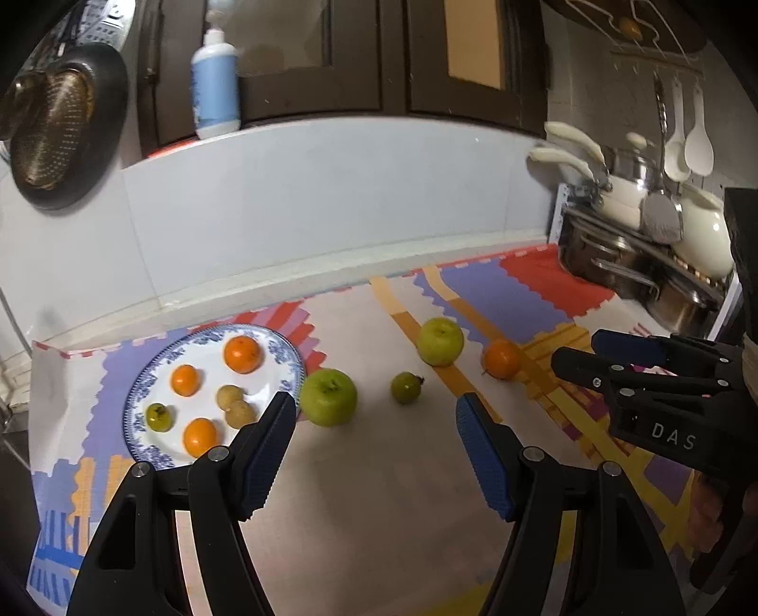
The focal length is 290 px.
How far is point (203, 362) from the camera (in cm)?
30.0
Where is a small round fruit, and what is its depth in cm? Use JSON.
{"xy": [406, 385], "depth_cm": 25.2}
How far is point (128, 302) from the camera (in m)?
0.30
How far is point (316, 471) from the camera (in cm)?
20.5
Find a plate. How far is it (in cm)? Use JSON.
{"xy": [201, 349], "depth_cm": 31.5}
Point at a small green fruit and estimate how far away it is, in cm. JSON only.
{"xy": [159, 418], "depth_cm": 21.0}
